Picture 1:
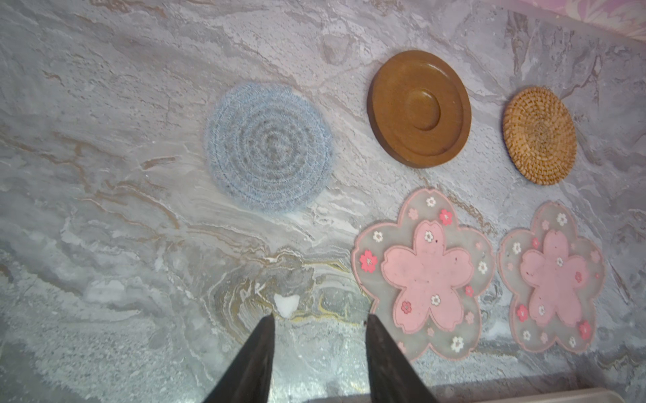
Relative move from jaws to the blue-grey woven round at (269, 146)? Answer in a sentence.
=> It's 4 cm to the left, 4 cm up and 13 cm forward.
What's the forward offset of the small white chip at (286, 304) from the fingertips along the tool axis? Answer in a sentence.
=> I'd say 7 cm.
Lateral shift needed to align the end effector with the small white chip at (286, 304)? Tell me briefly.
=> Probably 3 cm to the left.
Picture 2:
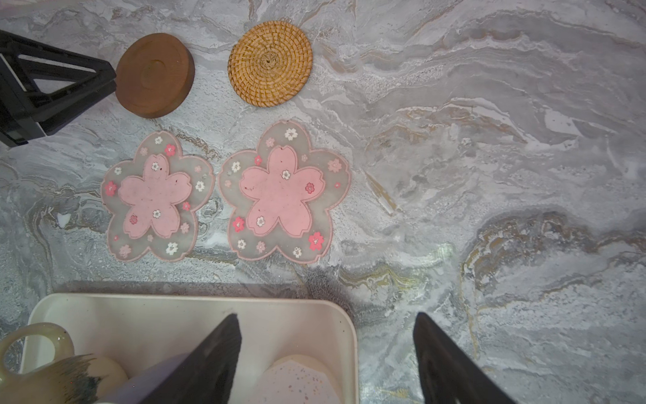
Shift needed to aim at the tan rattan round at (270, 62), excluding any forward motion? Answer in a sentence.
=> Correction is 6 cm to the left and 10 cm up.
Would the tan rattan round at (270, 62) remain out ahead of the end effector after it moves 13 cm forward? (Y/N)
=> Y
